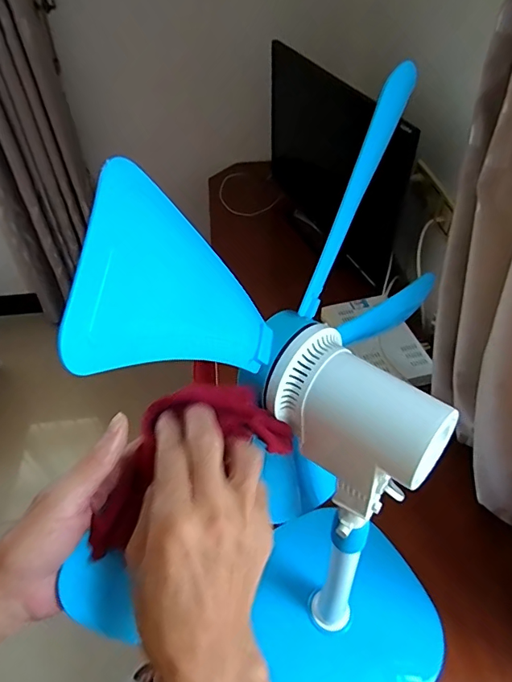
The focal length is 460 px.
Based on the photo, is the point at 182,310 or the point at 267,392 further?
the point at 267,392

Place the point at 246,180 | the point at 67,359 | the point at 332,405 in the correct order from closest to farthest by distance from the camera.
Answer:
the point at 67,359
the point at 332,405
the point at 246,180

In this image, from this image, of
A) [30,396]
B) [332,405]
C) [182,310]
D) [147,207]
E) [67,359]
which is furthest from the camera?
[30,396]

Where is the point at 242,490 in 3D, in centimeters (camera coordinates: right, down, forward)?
(-0.9, 9.7, 30.2)

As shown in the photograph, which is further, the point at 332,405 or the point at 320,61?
the point at 320,61

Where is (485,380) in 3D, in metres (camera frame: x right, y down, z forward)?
(0.354, 0.061, 0.716)

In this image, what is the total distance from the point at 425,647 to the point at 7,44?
1.828 m

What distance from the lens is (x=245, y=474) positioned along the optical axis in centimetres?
30.7

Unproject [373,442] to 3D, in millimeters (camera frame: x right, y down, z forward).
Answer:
(85, 74, 336)

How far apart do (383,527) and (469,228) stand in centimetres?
53.9

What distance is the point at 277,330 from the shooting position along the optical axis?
378mm

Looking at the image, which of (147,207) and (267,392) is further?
(267,392)

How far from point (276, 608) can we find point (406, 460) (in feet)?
1.836

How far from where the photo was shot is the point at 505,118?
0.609 m

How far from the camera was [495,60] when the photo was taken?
1.989 ft

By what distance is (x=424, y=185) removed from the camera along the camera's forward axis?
1.134m

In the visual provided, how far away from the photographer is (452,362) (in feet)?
2.806

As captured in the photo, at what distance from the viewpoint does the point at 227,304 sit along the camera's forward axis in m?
0.322

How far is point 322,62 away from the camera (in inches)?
49.31

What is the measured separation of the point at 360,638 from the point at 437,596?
0.150 m

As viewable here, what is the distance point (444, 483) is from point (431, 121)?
780 mm

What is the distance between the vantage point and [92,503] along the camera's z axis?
316 mm
